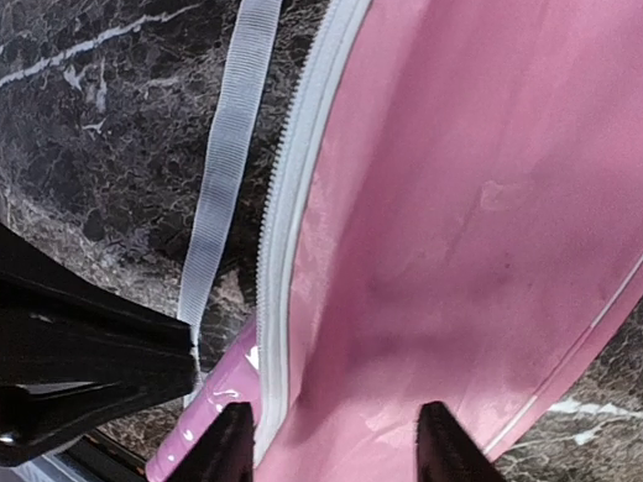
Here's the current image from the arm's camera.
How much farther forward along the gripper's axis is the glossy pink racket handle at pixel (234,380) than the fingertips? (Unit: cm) 3.9 cm.
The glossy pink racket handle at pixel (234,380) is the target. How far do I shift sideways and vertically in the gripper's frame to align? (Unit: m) Left by 0.036 m and down by 0.030 m.
